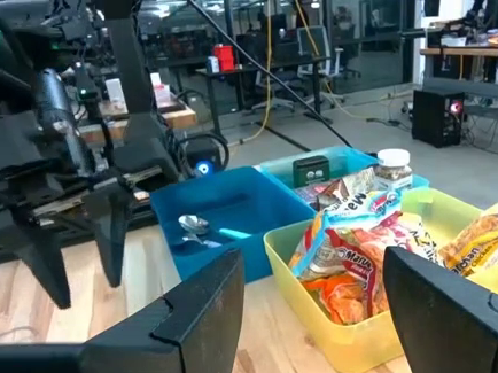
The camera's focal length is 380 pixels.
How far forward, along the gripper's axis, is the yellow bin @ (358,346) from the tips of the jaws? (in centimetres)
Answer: 16 cm.
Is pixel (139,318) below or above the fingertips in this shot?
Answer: Below.
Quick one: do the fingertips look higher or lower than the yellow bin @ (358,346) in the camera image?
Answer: Higher.
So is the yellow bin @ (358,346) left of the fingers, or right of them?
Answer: Right.
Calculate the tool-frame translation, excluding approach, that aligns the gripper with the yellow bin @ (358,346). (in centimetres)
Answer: 5 cm right and 17 cm down.
